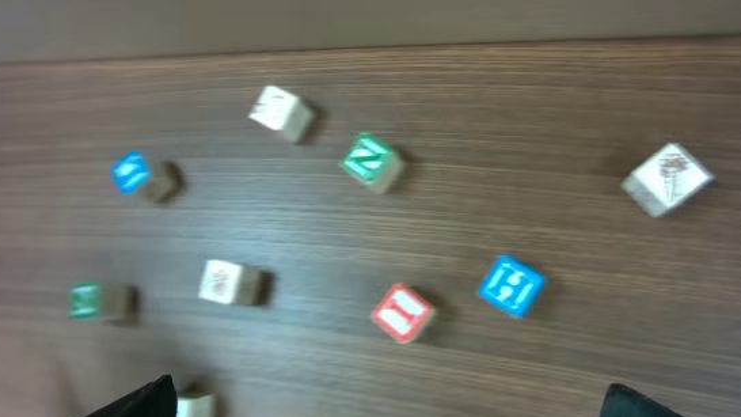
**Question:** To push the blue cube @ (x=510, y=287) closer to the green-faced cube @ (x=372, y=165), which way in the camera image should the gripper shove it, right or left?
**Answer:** Left

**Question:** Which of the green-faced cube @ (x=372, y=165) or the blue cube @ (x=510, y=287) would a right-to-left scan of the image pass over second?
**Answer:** The green-faced cube

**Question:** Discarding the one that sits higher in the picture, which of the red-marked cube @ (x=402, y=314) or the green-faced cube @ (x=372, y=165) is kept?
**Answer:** The red-marked cube

